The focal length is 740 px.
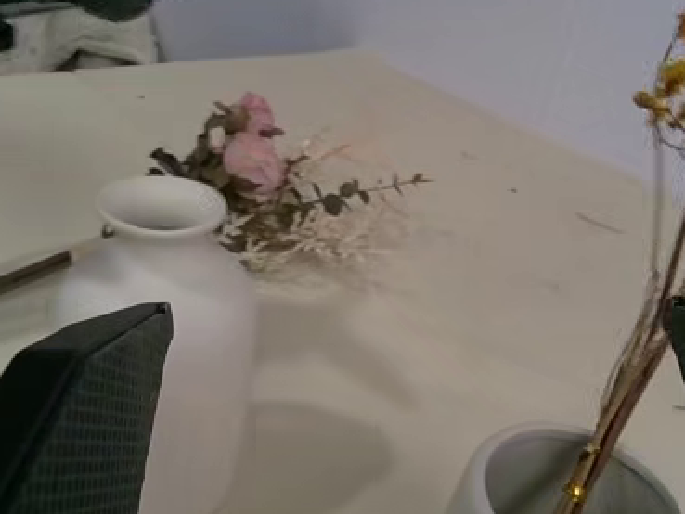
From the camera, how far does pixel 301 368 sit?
0.421m

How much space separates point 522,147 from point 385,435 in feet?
1.660

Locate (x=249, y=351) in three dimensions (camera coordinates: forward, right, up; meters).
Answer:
(0.304, -0.038, -0.039)

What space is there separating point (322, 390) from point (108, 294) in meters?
0.173

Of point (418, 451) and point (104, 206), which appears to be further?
point (418, 451)

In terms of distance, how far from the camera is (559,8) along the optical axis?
799 mm

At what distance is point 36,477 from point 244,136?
43.3cm

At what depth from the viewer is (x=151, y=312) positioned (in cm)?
9.6

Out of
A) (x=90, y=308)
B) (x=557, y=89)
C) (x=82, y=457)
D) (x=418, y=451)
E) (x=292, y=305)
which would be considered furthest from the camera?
(x=557, y=89)

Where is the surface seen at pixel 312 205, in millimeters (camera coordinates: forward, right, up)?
(515, -21, 37)

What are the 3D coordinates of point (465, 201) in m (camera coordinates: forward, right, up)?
(0.652, 0.108, 0.050)

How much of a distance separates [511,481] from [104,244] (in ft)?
0.527

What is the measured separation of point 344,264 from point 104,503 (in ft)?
1.472

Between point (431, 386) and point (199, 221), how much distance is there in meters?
0.198

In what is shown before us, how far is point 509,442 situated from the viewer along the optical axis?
0.201m

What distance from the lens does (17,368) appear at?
0.076m

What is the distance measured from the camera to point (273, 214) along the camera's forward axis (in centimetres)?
50.0

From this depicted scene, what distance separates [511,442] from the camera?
7.94 inches

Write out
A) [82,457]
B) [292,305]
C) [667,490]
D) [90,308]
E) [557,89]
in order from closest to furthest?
[82,457] < [667,490] < [90,308] < [292,305] < [557,89]

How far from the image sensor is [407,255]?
55.2 cm

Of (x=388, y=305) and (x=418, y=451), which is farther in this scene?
(x=388, y=305)

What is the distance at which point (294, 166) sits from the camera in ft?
1.726
